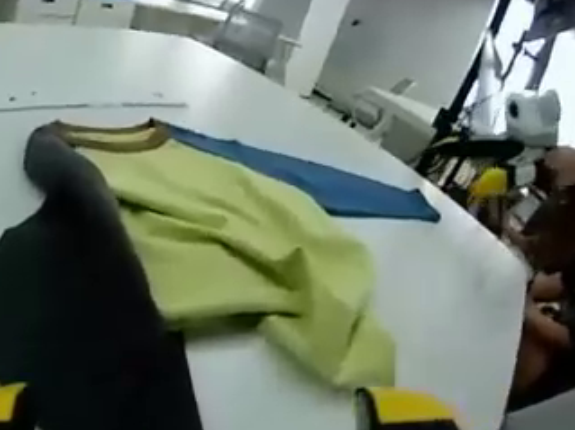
1. what depth is the spot at pixel [395, 6] at
Roughly is fine.
around 456cm
2. Need depth of the spot at pixel [145, 188] from the camera. Roughly is fine.
around 32cm
3. I need the actual distance from the spot at pixel [200, 94] to the spot at pixel [249, 116], not the on-screen one. Roughly is fine.
around 10cm
